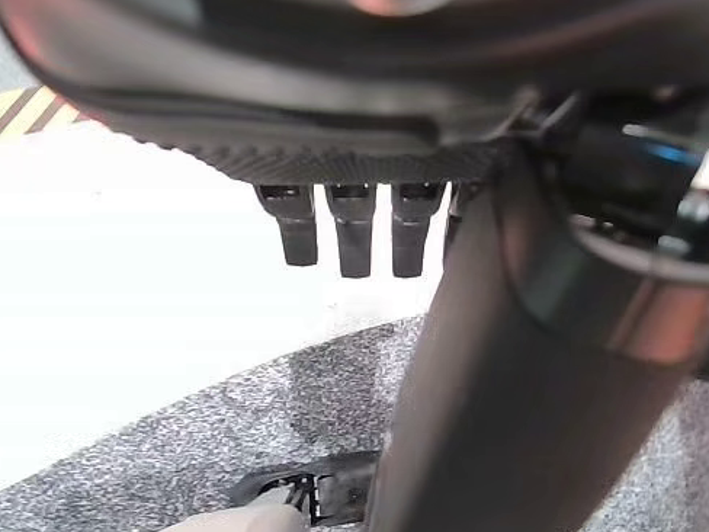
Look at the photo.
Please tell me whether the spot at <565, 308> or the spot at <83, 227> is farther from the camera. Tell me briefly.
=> The spot at <83, 227>.
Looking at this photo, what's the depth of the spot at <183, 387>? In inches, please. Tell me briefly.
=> Its depth is about 20.2 in.
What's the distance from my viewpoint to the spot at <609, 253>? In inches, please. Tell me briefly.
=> 2.2 in from the camera.
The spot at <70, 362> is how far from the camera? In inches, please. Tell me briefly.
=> Maybe 20.6 in.
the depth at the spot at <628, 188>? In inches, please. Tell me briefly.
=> Close to 2.3 in.
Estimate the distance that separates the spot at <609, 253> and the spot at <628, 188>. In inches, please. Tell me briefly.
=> roughly 0.4 in
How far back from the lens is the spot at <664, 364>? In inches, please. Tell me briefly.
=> It's about 2.4 in away.
